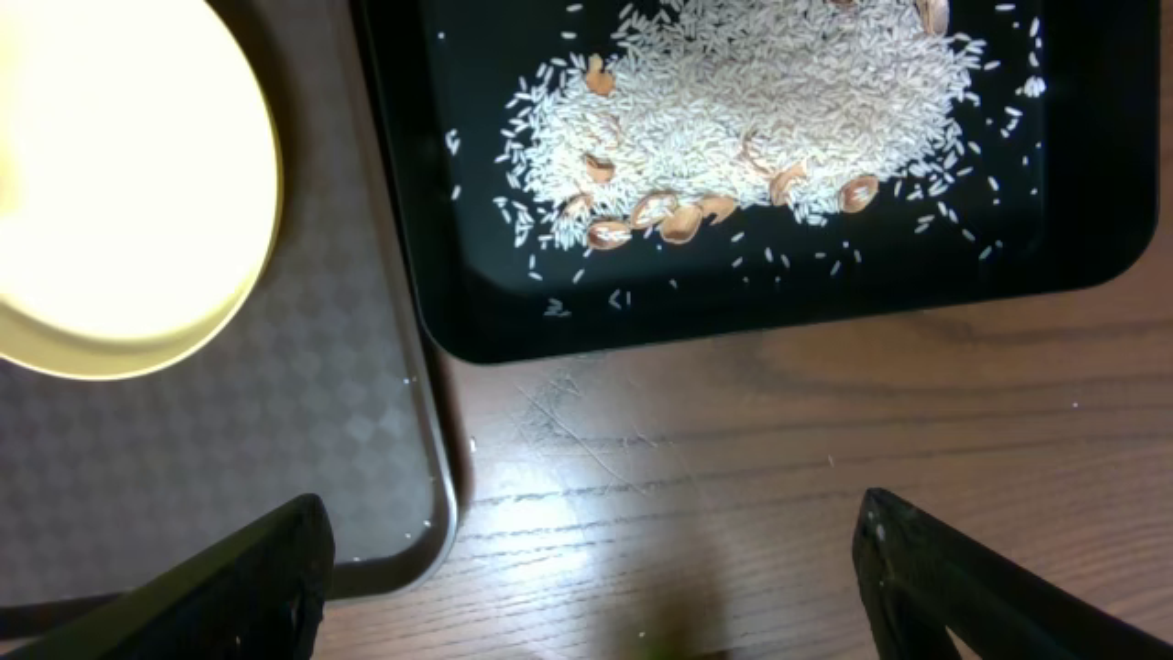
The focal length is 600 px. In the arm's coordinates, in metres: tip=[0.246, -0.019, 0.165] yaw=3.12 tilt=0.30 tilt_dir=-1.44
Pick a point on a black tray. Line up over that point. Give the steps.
Black tray: at (1073, 230)
Where the gripper would land: (601, 350)
Gap right in the picture ≈ 0.198 m
Gap up in the picture ≈ 0.056 m
Picture right, in the arm's axes = (cos(yaw), sin(yaw)) = (cos(3.12), sin(3.12)) = (-1.000, 0.022)
Picture up, in the arm's axes = (-sin(yaw), cos(yaw)) = (-0.022, -1.000)
Move = gap right * picture right + gap up * picture up = 0.198 * (-1.000, 0.022) + 0.056 * (-0.022, -1.000) = (-0.199, -0.052) m
Target = tip + move = (0.246, -0.019) + (-0.199, -0.052) = (0.047, -0.071) m
Distance to move = sqrt((-0.199)^2 + (-0.052)^2) = 0.206 m
Already lined up (within 0.02 m)? 0.206 >= 0.02, so no
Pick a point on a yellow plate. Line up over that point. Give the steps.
Yellow plate: at (140, 158)
Where the gripper would land: (601, 350)
Gap right in the picture ≈ -0.210 m
Gap up in the picture ≈ 0.085 m
Picture right, in the arm's axes = (cos(yaw), sin(yaw)) = (cos(3.12), sin(3.12)) = (-1.000, 0.022)
Picture up, in the arm's axes = (-sin(yaw), cos(yaw)) = (-0.022, -1.000)
Move = gap right * picture right + gap up * picture up = -0.210 * (-1.000, 0.022) + 0.085 * (-0.022, -1.000) = (0.208, -0.090) m
Target = tip + move = (0.246, -0.019) + (0.208, -0.090) = (0.454, -0.109) m
Distance to move = sqrt(0.208^2 + (-0.090)^2) = 0.227 m
Already lined up (within 0.02 m)? 0.227 >= 0.02, so no
